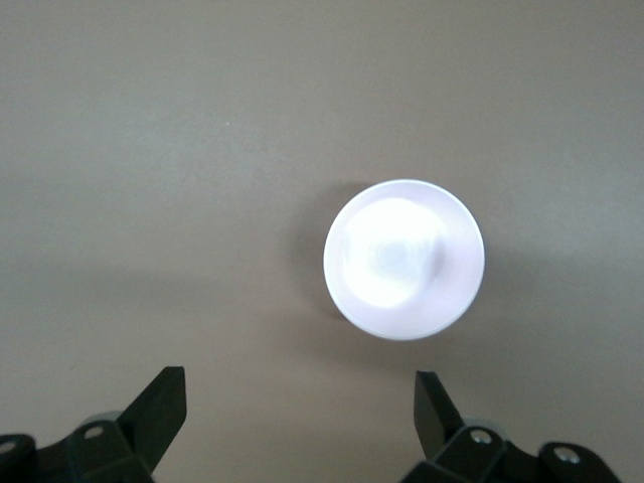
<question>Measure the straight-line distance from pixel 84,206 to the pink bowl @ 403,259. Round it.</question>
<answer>About 27cm.</answer>
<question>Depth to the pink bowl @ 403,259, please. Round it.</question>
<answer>About 33cm.</answer>
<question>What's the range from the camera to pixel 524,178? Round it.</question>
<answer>About 32cm.</answer>
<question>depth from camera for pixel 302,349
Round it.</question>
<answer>About 34cm.</answer>
